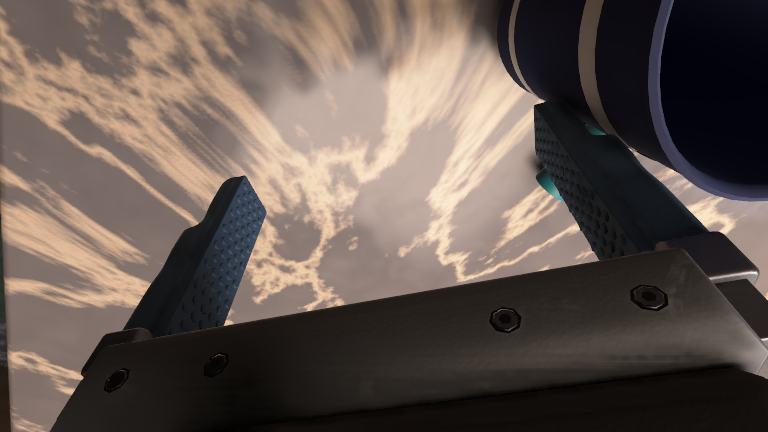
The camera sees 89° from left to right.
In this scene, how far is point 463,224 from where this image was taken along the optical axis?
0.867ft

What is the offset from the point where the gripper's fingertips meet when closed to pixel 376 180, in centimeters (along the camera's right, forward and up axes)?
(-0.6, 8.8, 0.1)

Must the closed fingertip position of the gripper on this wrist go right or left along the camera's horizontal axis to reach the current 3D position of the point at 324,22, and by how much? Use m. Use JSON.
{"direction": "left", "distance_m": 0.029}

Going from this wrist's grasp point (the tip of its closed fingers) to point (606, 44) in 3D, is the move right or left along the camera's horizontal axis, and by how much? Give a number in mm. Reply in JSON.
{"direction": "right", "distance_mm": 53}

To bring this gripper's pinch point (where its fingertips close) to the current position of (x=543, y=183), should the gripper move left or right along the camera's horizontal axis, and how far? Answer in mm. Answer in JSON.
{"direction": "right", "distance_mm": 90}

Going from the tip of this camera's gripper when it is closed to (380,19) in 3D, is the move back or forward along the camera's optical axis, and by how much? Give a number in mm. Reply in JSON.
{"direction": "forward", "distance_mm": 32}

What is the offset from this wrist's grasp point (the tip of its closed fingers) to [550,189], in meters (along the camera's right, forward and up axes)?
(0.093, 0.069, -0.006)

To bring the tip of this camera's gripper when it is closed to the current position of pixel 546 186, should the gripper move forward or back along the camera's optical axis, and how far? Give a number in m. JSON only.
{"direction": "forward", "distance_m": 0.070}

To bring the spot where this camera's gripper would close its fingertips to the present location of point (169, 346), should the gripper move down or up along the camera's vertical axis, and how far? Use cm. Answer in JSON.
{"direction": "down", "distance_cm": 4.6}

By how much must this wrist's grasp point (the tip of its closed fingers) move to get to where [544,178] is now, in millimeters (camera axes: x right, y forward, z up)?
(90, 71, 1)

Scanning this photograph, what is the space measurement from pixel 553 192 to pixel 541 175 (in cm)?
1.2

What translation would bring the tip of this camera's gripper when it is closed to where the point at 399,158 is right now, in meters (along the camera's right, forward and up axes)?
(0.008, 0.079, 0.013)

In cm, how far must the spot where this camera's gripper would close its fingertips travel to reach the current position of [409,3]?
8.2

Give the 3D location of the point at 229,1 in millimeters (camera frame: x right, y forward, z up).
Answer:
(-71, 180, 98)

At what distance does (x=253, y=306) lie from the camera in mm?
317

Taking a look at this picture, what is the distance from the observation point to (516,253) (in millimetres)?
282

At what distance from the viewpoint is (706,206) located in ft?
0.840

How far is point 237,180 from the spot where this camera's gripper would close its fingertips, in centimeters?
5.9
